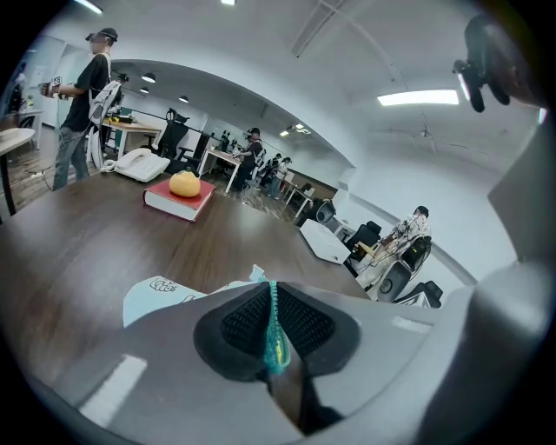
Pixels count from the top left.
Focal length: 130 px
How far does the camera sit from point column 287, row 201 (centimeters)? 477.8
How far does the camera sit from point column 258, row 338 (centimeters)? 7.8
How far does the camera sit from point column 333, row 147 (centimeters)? 272.7
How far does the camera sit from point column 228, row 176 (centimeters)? 386.9
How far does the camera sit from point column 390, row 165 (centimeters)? 225.0
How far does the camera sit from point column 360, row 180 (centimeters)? 289.7
